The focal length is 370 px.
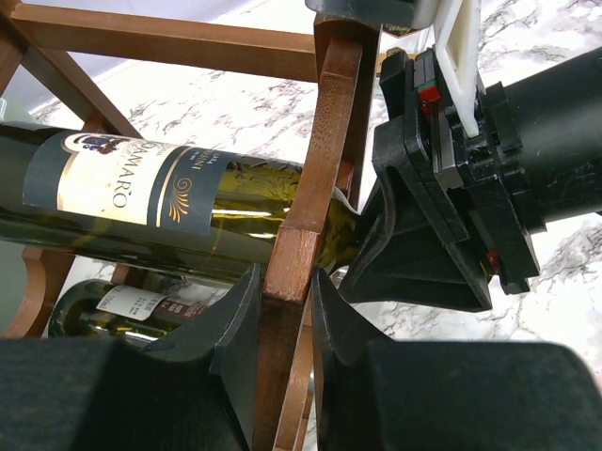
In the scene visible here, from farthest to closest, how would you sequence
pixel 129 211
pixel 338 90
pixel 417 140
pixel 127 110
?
1. pixel 127 110
2. pixel 129 211
3. pixel 338 90
4. pixel 417 140

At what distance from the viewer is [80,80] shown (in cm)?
25.1

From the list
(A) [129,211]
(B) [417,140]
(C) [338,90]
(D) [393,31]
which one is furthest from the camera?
(D) [393,31]

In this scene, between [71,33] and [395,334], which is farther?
[395,334]

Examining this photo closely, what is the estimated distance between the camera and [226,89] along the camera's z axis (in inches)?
19.07

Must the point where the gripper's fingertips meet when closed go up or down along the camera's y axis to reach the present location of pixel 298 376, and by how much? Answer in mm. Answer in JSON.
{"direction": "down", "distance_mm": 74}

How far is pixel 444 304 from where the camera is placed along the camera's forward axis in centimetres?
17.9

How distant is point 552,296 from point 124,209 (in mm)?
391

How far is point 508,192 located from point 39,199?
0.704 ft

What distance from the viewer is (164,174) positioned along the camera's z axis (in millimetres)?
185

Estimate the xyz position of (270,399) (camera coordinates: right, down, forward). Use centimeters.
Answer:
(-1.2, 6.1, 13.2)

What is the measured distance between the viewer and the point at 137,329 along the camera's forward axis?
298mm

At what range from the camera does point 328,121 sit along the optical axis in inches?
6.21

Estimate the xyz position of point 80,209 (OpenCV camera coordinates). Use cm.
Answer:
(-11.4, -1.0, 18.7)

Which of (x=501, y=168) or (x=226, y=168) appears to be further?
(x=226, y=168)

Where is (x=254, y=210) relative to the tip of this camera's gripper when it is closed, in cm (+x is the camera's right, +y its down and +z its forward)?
(-1.8, -2.8, 3.2)

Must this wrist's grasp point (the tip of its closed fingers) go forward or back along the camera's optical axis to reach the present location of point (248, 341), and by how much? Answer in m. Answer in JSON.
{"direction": "back", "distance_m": 0.052}

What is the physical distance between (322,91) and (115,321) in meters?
0.254

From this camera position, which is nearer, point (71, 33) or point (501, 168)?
point (501, 168)

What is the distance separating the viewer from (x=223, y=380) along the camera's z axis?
67mm

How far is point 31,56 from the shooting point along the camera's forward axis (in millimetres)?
223

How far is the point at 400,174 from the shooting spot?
117 mm

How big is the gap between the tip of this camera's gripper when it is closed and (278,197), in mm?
49

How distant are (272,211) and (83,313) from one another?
0.725ft

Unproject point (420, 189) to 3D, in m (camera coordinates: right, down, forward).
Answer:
(0.038, -0.013, 0.119)

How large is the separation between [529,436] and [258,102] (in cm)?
48.5

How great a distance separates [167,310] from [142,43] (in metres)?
0.204
